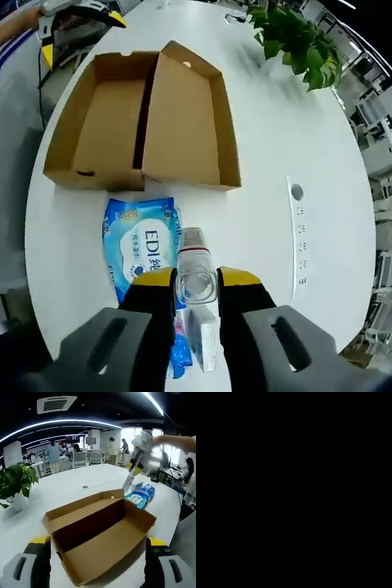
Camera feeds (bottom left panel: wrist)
Operator: the camera and the brown cardboard shoe box near x=99, y=532 more than 20 centimeters apart? Answer in JSON.
Robot: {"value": true}
Operator: the camera and the surface at x=104, y=536 more than 40 centimeters apart? Answer in JSON.
Robot: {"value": false}
Operator: the camera and the surface at x=138, y=519 more than 20 centimeters apart? Answer in JSON.
Robot: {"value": true}
Operator: the camera and the surface at x=111, y=535 more than 10 centimeters apart? Answer in JSON.
Robot: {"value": true}
Operator: the camera and the surface at x=116, y=517 more than 66 centimeters apart? Answer in JSON.
Robot: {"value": false}
